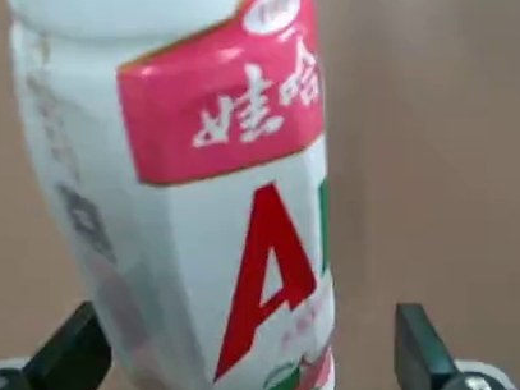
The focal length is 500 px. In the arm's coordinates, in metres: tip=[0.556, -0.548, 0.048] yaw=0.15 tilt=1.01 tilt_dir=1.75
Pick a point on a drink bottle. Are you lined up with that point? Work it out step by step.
Drink bottle: pixel (178, 155)
Spot straight below the gripper: (267, 384)
Gap right in the image: about -0.002 m
Gap up in the image: about -0.033 m, after correcting for the viewing angle (in raw pixels, the point is above the landing spot)
Image right, in the arm's axes = (cos(yaw), sin(yaw)) = (cos(0.15), sin(0.15)) = (0.989, 0.149)
Image up, in the arm's axes = (-sin(yaw), cos(yaw)) = (-0.149, 0.989)
Move = gap right * image right + gap up * image up = -0.002 * (0.989, 0.149) + (-0.033) * (-0.149, 0.989) = (0.003, -0.033) m
Goal = tip + move = (0.556, -0.548) + (0.003, -0.033) = (0.559, -0.581) m
Length of the move = sqrt(0.003^2 + (-0.033)^2) = 0.033 m
Lined up (within 0.02 m)? 0.033 >= 0.02, so no
